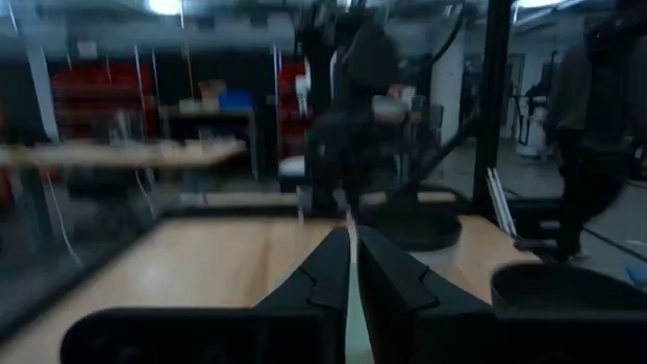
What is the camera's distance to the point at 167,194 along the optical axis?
345.3 cm

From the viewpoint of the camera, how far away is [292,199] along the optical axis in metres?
0.887

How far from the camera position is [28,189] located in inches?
112.12

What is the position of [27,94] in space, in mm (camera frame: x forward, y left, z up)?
(4379, 3825, 1131)

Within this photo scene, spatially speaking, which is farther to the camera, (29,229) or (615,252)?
(29,229)

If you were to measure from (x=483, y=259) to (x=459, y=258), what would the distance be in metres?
0.041

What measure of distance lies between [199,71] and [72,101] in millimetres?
1743

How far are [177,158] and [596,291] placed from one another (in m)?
2.163

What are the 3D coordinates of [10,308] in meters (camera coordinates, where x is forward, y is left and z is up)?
(0.397, 0.369, -0.149)

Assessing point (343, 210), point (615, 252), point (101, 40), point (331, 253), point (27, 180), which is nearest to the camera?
point (331, 253)

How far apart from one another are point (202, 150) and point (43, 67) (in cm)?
370.3

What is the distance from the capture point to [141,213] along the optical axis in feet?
10.260

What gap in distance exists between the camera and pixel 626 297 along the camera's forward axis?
1.135 ft

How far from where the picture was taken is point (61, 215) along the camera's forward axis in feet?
10.858

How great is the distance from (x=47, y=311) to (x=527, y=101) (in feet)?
19.220

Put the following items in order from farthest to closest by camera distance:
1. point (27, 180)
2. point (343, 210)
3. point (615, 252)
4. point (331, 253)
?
1. point (27, 180)
2. point (615, 252)
3. point (343, 210)
4. point (331, 253)

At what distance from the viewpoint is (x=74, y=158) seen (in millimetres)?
2238

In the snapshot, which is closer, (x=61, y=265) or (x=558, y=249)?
(x=558, y=249)

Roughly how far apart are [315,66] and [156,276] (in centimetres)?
47.6

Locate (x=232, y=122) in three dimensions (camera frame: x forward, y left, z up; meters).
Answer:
(4.674, 1.248, 0.818)

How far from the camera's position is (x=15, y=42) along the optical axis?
14.006ft

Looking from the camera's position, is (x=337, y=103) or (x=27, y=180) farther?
(x=27, y=180)

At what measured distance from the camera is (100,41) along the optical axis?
177.64 inches
